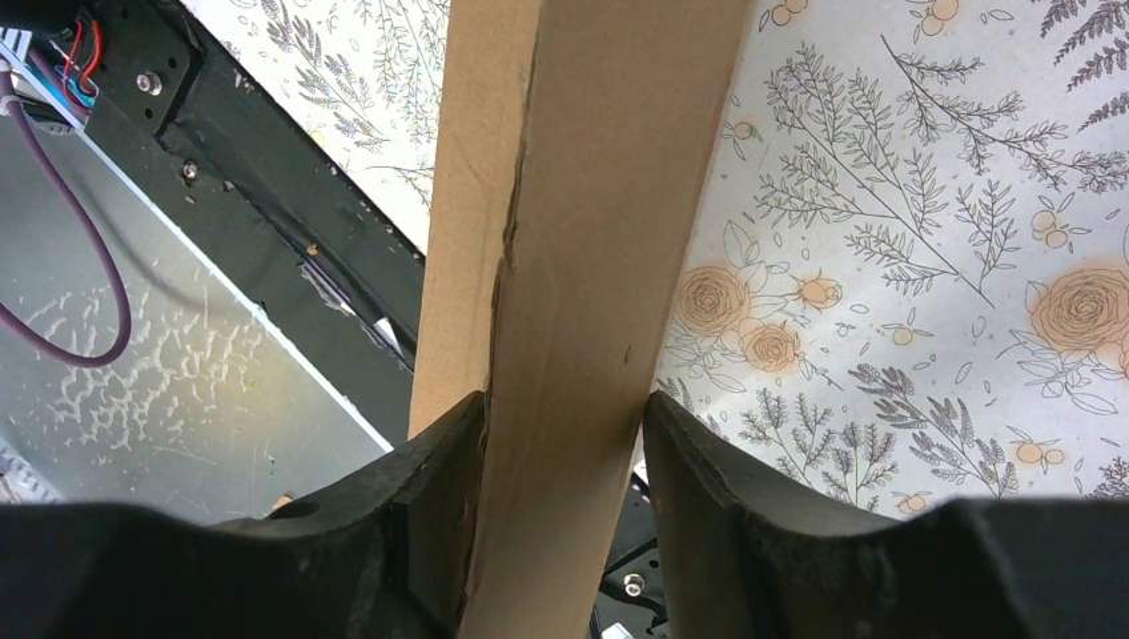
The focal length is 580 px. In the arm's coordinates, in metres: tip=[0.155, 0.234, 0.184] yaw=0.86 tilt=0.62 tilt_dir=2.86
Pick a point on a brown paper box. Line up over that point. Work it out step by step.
Brown paper box: at (534, 272)
Spot straight below the gripper: (566, 396)
Offset right in the picture ≈ -0.004 m
Offset up in the picture ≈ 0.035 m
Picture right, in the arm's axes = (cos(yaw), sin(yaw)) = (cos(0.86), sin(0.86)) = (0.652, 0.758)
Picture up, in the arm's axes = (-sin(yaw), cos(yaw)) = (-0.758, 0.652)
Move = offset right × picture right + offset up × picture up = -0.004 × (0.652, 0.758) + 0.035 × (-0.758, 0.652) = (-0.029, 0.020) m
Goal = tip + move = (0.155, 0.234) + (-0.029, 0.020) = (0.126, 0.254) m
Length of the move = √((-0.029)² + 0.020²) = 0.035 m
Lined up before the move (within 0.02 m)? 0.035 ≥ 0.02, so no
